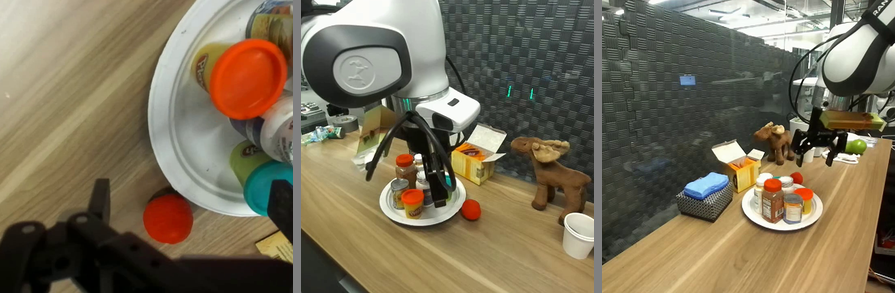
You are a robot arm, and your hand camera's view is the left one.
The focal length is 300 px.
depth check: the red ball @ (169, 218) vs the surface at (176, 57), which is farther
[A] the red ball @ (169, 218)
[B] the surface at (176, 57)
[A] the red ball @ (169, 218)

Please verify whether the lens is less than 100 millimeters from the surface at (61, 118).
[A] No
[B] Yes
[A] No

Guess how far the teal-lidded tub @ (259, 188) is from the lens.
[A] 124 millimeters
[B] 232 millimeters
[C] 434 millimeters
[B] 232 millimeters

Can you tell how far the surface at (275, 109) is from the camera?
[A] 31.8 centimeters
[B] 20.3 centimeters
[B] 20.3 centimeters

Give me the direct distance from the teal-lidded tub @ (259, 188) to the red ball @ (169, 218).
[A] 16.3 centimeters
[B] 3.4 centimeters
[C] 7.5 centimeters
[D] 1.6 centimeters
[C] 7.5 centimeters

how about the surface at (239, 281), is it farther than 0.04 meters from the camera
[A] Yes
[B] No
[A] Yes

